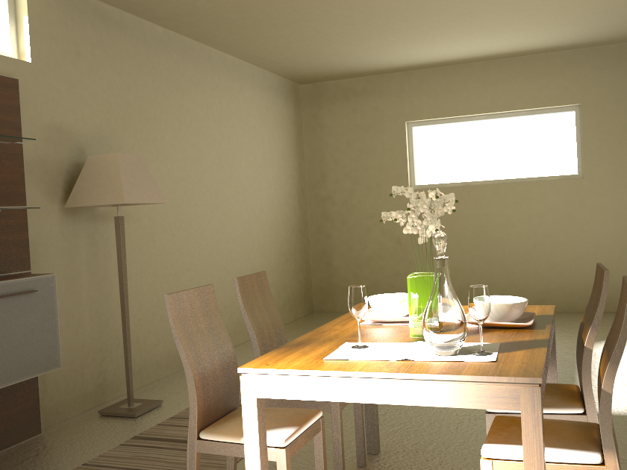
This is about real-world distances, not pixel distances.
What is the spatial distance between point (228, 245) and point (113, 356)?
6.51ft

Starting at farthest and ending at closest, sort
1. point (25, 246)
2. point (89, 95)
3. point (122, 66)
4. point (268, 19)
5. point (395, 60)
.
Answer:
point (395, 60)
point (268, 19)
point (122, 66)
point (89, 95)
point (25, 246)

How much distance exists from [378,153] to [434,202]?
5766 millimetres

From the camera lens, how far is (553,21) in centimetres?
618

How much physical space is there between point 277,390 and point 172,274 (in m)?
3.69

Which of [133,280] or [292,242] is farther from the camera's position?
[292,242]

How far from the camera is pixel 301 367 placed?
224cm

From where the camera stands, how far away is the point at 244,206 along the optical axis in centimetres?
705

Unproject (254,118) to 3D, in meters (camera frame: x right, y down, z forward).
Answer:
(-0.65, -1.29, 7.36)

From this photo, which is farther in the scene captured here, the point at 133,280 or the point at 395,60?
the point at 395,60

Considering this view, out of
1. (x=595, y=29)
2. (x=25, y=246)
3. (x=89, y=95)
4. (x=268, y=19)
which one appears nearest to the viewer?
(x=25, y=246)

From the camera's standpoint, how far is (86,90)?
4.85 metres

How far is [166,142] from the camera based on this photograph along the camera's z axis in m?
5.75

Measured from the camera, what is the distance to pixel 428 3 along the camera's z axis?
5.45 m

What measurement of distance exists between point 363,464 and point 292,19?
12.7 ft

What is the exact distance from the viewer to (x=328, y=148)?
28.0 ft

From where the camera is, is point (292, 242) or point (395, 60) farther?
point (292, 242)

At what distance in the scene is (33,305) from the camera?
12.5ft

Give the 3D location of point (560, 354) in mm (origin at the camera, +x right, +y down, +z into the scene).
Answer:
(2081, 1011, 5545)

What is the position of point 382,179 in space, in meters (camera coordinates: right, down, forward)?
(0.87, -0.70, 8.29)

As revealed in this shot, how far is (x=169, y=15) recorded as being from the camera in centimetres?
544

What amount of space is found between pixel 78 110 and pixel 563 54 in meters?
5.38

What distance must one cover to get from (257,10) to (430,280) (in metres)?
3.62
